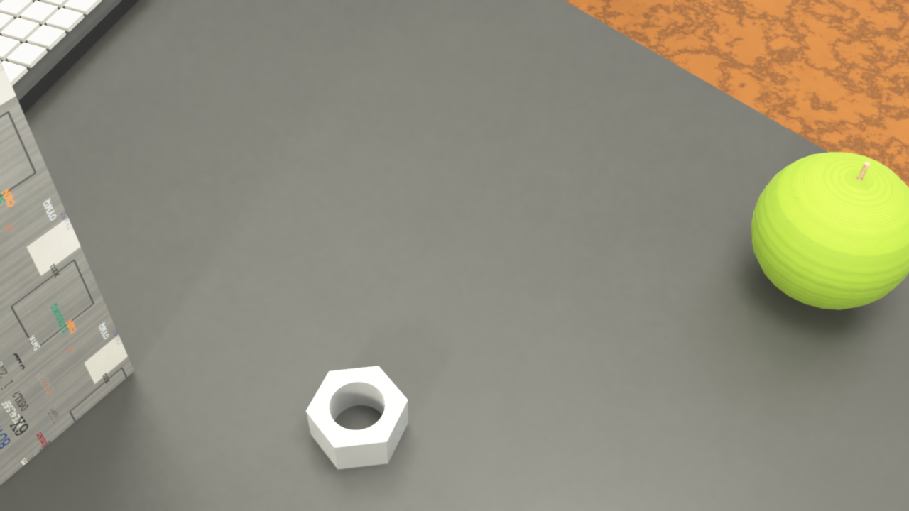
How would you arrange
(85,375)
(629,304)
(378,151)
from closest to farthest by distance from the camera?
(85,375) < (629,304) < (378,151)

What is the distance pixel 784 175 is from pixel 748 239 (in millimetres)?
60

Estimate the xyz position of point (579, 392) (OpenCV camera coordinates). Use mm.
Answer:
(59, 65, 450)

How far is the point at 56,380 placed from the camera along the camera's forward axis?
410mm

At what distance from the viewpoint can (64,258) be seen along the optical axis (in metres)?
0.378

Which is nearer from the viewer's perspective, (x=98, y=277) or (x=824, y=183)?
(x=824, y=183)

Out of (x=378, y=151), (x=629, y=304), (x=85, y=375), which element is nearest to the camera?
(x=85, y=375)

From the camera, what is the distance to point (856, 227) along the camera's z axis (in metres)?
0.433

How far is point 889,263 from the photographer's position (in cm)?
43.8

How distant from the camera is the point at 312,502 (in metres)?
0.412

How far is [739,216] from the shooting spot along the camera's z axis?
52.5 cm

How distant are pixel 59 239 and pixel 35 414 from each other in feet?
0.289

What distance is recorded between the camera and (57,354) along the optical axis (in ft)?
1.318

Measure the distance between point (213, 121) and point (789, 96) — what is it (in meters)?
1.634

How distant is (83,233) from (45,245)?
147mm

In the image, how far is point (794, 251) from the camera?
44.7cm

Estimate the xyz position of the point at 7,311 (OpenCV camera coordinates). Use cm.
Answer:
(-17.2, 2.1, 36.7)

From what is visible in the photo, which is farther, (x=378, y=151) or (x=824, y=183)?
(x=378, y=151)

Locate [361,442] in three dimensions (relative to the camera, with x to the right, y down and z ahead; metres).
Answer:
(-0.040, 0.080, 0.408)

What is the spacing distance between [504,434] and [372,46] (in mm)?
290

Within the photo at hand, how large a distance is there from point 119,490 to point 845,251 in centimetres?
34.0

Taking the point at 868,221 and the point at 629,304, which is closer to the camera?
the point at 868,221

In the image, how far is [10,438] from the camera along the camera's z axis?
403 millimetres
